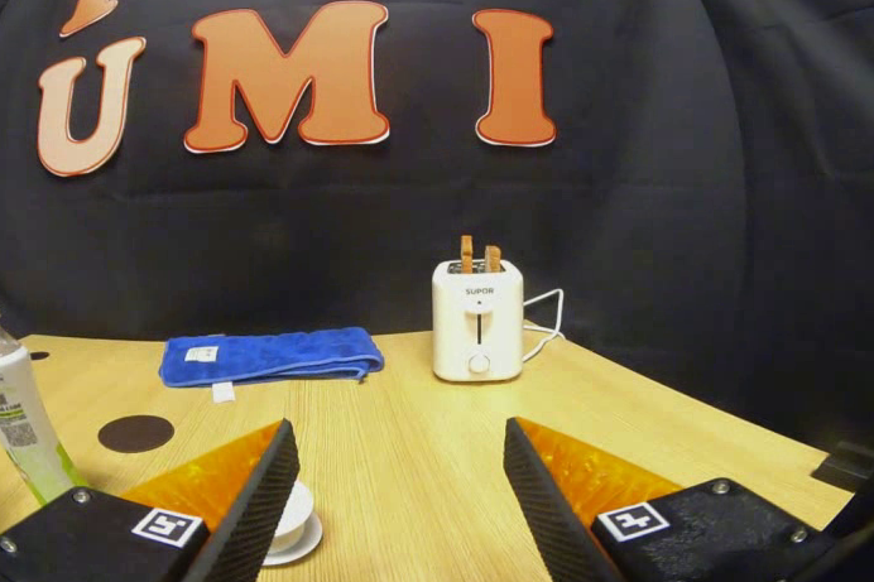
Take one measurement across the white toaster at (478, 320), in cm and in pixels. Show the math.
True size ≈ 11.7 cm
Opposite edges: (434, 321), (522, 320)
Size in the image = √((522 − 434)² + (321 − 320)²) = 88 px
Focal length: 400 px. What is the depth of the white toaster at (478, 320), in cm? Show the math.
Distance = focal length × true size / size in the image = 400 × 11.7 / 88 = 53.2 cm
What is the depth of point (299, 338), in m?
0.630
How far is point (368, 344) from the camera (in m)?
0.615
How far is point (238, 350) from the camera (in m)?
0.582
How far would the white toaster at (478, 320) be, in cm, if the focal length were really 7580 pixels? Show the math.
Distance = focal length × true size / size in the image = 7580 × 11.7 / 88 = 1007.8 cm
